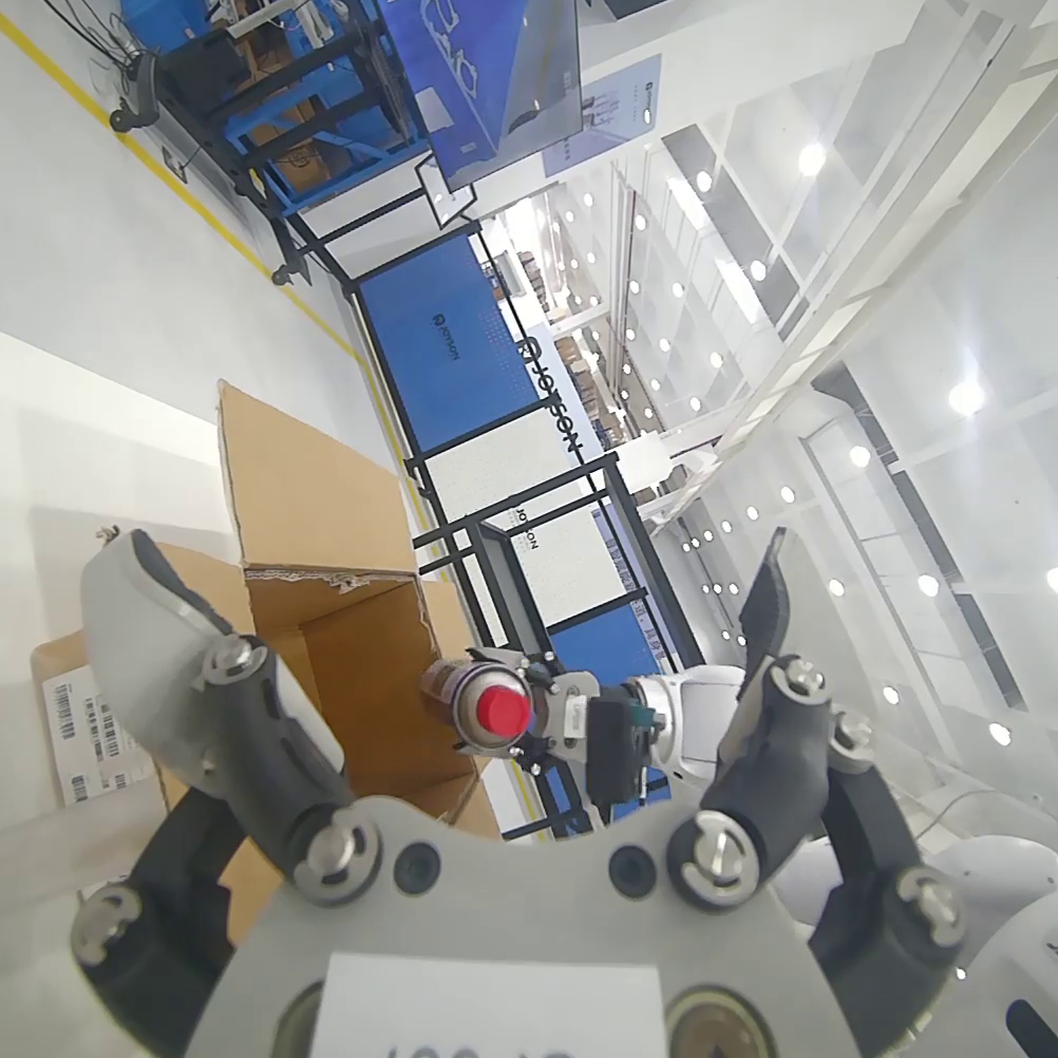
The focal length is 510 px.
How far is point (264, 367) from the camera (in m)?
2.14
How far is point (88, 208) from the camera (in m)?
1.41
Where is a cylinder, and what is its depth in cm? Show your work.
Pixel: (485, 699)
Edges: (453, 726), (506, 667)
Span in pixels = sqrt((506 - 453)**2 + (726 - 667)**2) = 79 px
Actual span ~ 6.2 cm
Depth = focal length * actual span / span in pixels = 510 * 6.2 / 79 = 40.0 cm
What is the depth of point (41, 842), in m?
0.25
